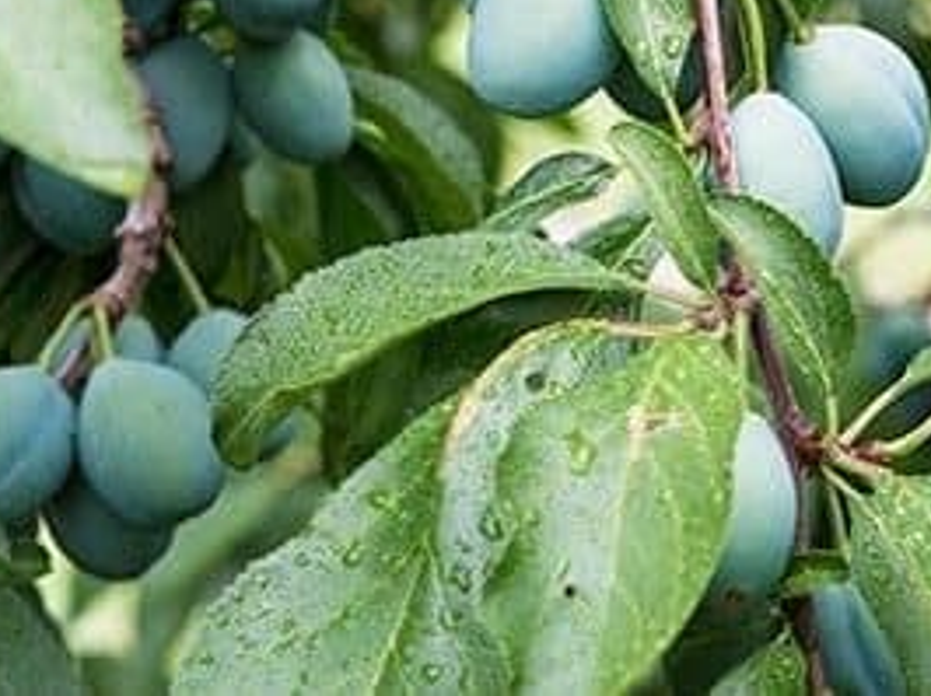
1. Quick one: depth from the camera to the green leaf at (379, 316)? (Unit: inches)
Close to 30 inches.
